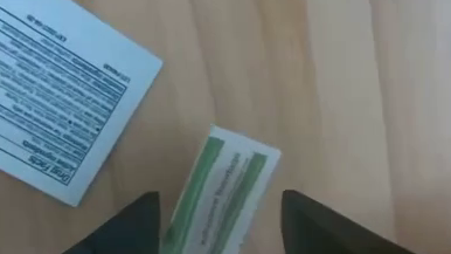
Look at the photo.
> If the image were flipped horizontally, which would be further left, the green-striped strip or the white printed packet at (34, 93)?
the green-striped strip
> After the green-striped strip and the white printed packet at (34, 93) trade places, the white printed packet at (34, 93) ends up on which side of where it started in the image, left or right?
right
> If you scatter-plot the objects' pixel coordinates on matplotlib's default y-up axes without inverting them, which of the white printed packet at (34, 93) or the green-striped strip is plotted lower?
the white printed packet
